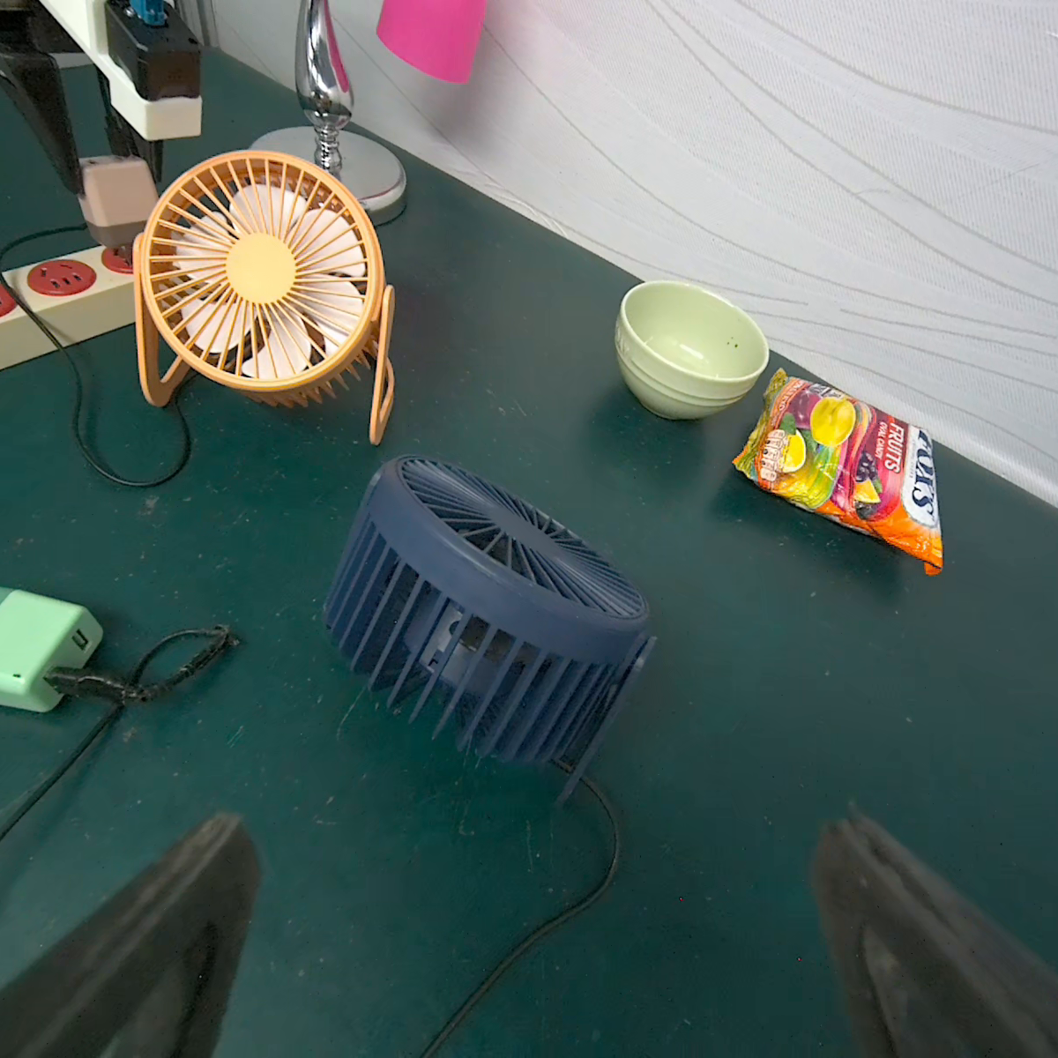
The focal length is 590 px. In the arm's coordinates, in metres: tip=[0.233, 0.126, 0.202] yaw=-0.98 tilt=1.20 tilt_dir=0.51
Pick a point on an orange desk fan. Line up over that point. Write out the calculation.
Orange desk fan: at (262, 292)
Going straight down, the gripper lands at: (434, 997)
Error right in the picture ~ -0.143 m
Error up in the picture ~ 0.302 m
Picture right, in the arm's axes = (cos(yaw), sin(yaw)) = (cos(-0.98), sin(-0.98)) = (0.557, -0.830)
Picture up, in the arm's axes = (-sin(yaw), cos(yaw)) = (0.830, 0.557)
Move = error right * picture right + error up * picture up = -0.143 * (0.557, -0.830) + 0.302 * (0.830, 0.557) = (0.171, 0.287) m
Goal = tip + move = (0.233, 0.126) + (0.171, 0.287) = (0.404, 0.413) m
Distance to move = sqrt(0.171**2 + 0.287**2) = 0.334 m
Already lined up (within 0.02 m)? 0.334 >= 0.02, so no
